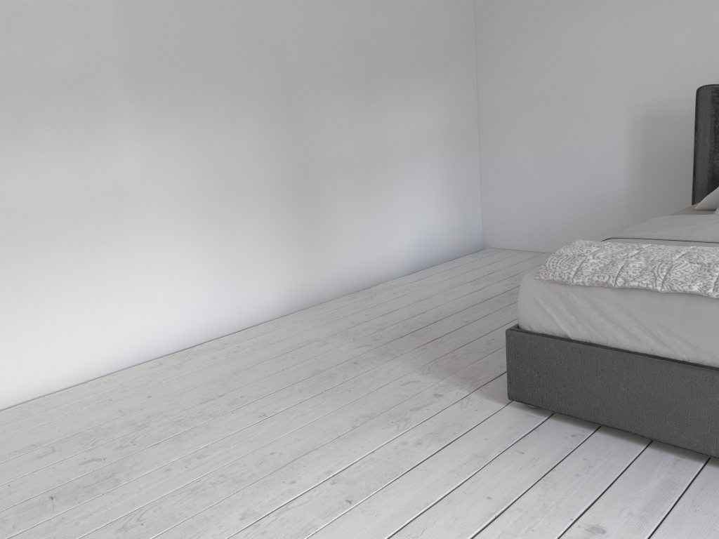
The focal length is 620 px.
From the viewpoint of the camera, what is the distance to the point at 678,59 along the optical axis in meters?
4.00

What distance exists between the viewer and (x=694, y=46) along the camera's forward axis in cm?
392

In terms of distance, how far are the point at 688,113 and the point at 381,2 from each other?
7.02 ft

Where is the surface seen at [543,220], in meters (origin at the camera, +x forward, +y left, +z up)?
(4.92, -1.45, 0.37)

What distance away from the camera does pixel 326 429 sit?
2320 mm

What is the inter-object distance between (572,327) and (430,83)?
3.00 m

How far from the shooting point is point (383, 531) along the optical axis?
1711 mm

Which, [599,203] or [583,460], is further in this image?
[599,203]

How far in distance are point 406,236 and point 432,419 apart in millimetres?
2442

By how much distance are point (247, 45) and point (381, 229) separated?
1.57 meters

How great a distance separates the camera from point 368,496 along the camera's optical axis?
6.16ft

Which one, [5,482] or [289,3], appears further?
[289,3]

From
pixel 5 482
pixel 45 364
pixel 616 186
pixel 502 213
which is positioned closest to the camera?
pixel 5 482

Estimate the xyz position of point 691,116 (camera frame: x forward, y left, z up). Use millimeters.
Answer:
(4014, -2139, 975)

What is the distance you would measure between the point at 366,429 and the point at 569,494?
0.76m

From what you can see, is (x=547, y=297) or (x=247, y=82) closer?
(x=547, y=297)

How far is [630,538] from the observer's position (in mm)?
1605

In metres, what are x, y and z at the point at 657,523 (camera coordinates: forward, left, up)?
(1.65, -0.79, -0.68)

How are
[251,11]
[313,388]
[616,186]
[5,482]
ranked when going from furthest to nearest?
1. [616,186]
2. [251,11]
3. [313,388]
4. [5,482]

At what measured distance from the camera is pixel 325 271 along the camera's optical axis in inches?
161

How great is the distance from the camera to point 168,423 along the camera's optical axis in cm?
247

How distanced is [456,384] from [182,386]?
1240mm

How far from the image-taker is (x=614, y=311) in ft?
6.53
